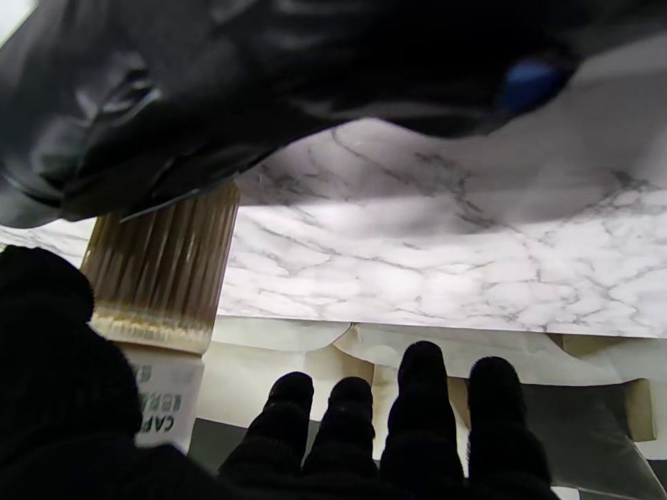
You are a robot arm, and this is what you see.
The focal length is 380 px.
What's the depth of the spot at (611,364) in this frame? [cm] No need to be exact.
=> approximately 57 cm
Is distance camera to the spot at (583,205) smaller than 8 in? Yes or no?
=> yes
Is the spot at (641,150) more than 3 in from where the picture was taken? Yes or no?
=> yes
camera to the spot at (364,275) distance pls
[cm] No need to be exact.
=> approximately 27 cm
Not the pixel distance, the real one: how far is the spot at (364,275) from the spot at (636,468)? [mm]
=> approximately 547 mm
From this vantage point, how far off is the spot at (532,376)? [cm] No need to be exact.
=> approximately 58 cm
